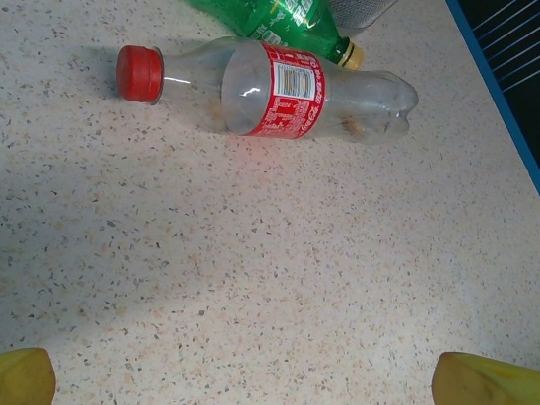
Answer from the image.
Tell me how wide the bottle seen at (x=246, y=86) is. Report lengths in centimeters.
5.6

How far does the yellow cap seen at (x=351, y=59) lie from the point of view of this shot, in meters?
0.316

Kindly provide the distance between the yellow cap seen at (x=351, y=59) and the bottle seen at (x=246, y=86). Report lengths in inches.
5.2

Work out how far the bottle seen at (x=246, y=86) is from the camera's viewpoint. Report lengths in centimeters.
23.4

